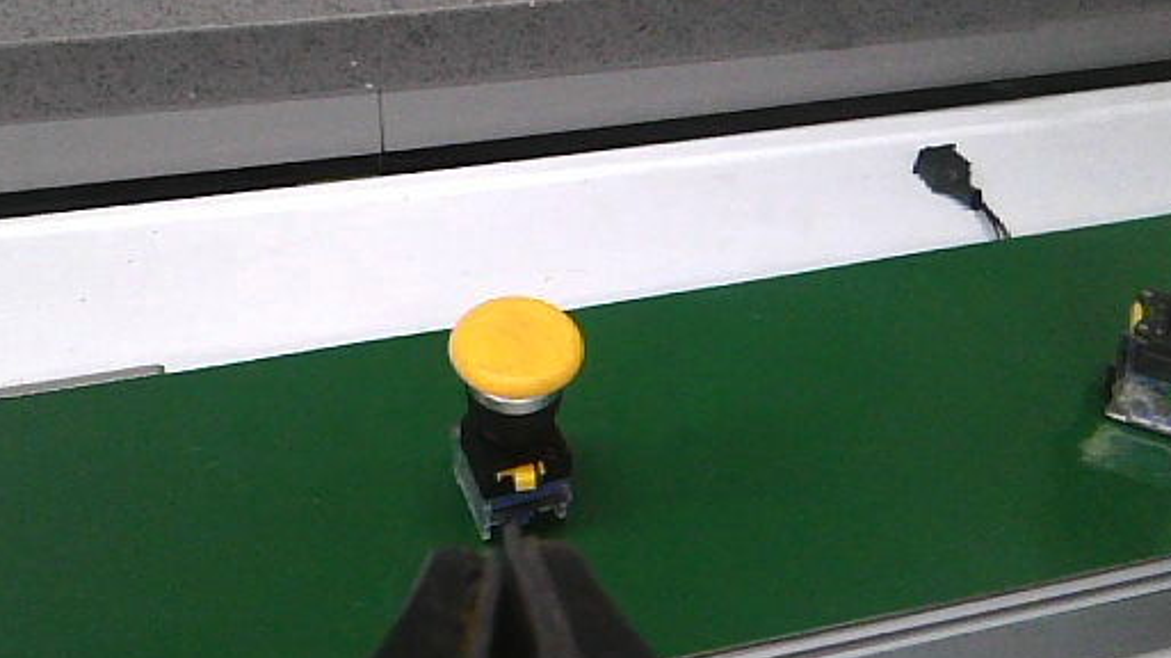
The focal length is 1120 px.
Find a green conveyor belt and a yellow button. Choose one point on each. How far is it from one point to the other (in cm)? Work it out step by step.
Green conveyor belt: pixel (170, 560), depth ≈ 35.0 cm
Yellow button: pixel (517, 346), depth ≈ 31.0 cm
Gap in the image plane ≈ 12.6 cm
Depth gap = 35.0 − 31.0 = 4.0 cm
Total distance = √(gap in the image plane² + depth gap²) = √(12.6² + 4.0²) = 13.2 cm
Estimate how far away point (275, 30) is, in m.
0.517
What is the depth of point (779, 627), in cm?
33.7
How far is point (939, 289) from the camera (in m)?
0.435
